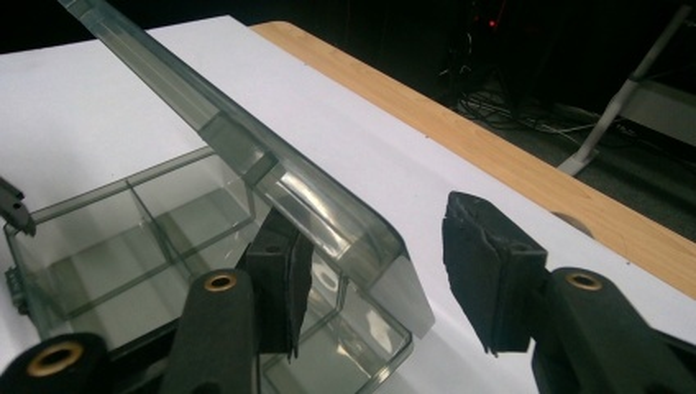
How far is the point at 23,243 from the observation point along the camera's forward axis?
0.683 feet

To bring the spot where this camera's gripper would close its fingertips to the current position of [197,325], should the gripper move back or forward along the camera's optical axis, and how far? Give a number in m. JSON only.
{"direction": "back", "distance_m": 0.056}

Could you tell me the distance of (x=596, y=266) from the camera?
0.880 feet

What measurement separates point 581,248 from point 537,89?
1.674m

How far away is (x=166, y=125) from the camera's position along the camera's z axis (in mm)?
344

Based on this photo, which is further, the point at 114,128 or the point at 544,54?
the point at 544,54

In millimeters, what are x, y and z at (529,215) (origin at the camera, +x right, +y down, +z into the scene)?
(153, 16, 300)

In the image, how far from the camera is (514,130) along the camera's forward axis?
1634 mm

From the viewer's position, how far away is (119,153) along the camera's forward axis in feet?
1.012

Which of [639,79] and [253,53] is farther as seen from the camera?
[639,79]

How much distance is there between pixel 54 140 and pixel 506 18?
1.882 metres

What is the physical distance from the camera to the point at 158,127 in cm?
34.2

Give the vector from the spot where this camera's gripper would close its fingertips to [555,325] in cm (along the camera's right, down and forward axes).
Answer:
(2.6, 1.5, -5.2)

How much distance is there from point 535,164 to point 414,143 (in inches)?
5.53

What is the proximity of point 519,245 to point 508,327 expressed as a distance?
18 mm

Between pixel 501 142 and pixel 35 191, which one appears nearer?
pixel 35 191

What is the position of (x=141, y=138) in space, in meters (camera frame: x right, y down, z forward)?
(-0.189, -0.053, 0.326)

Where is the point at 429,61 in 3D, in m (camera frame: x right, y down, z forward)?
(0.337, -0.558, 1.470)

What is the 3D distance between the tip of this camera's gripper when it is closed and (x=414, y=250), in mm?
160

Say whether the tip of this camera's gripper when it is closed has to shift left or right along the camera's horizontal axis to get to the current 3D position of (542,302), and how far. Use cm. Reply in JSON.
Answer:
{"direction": "right", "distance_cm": 2.7}

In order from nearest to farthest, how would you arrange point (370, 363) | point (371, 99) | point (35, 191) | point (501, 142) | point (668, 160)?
point (370, 363) → point (35, 191) → point (501, 142) → point (371, 99) → point (668, 160)

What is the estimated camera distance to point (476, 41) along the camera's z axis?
1719 mm

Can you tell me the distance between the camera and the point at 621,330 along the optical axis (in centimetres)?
5.1

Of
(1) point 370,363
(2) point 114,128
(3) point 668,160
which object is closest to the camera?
(1) point 370,363

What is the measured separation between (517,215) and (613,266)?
0.076 m

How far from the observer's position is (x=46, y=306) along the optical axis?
189mm

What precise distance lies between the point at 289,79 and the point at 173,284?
0.286 m
